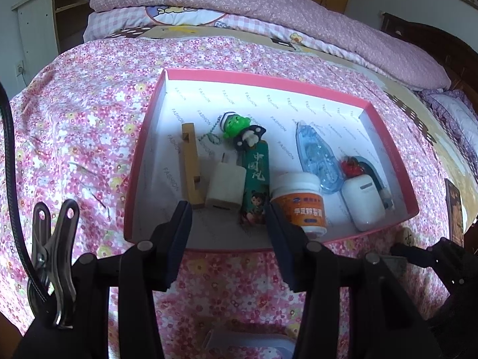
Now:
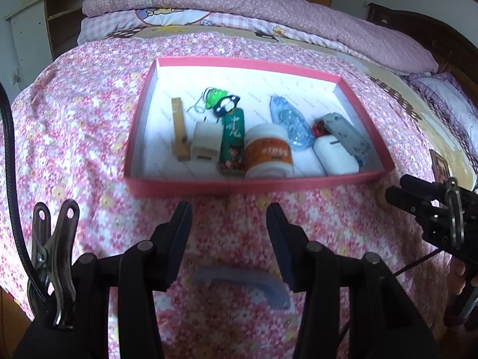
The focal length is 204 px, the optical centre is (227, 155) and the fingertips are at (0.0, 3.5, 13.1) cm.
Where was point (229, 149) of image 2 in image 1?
[252, 197]
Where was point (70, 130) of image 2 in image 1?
[61, 157]
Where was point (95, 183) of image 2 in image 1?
[90, 231]
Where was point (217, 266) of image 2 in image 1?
[231, 328]
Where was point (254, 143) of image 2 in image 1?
[285, 197]
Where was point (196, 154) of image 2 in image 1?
[212, 203]
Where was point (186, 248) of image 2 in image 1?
[198, 310]
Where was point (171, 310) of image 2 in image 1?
out of view
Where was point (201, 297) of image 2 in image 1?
[212, 356]
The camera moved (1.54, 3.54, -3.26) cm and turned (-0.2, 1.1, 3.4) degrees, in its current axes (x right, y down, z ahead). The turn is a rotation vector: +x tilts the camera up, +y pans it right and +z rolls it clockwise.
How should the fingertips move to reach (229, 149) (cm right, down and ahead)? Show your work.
Match in image 1: (252, 197)
Lens distortion: small
Without the rotation = (252, 197) rotated by (0.2, -1.1, -3.4) degrees = (250, 195)
Disparity in y = 195 − 149 = 46 px
Pixels from centre = 195 − 155 = 40 px
Depth = (focal length × move down − pixels from centre × move ahead) ÷ disparity = (204 × 3.54 − 40 × (-3.26)) ÷ 46 = (722.16 − (-130.4)) ÷ 46 = 852.56 ÷ 46 = 18.5 cm
Right of the camera = (x − centre x) × depth ÷ focal length = (229 − 227) × 18.5 ÷ 204 = 0.2 cm
Down from the camera = (y − centre y) × depth ÷ focal length = (149 − 155) × 18.5 ÷ 204 = -0.5 cm
Offset = (right, down, depth) − fingertips = (0.2, -0.5, 18.5) − (0.0, 3.5, 13.1) = (0.2, -4.0, 5.4) cm
Between the fingers? no
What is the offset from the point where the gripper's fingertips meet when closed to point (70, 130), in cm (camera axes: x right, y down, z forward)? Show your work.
Match in image 1: (61, 157)
Lens distortion: too large to triangulate
Depth ≈ 16.5 cm
Right of the camera ≈ -16.3 cm
Down from the camera ≈ -2.5 cm
Offset = (right, down, depth) − fingertips = (-16.3, -2.5, 16.5) − (0.0, 3.5, 13.1) = (-16.3, -6.0, 3.4) cm
Between the fingers? no
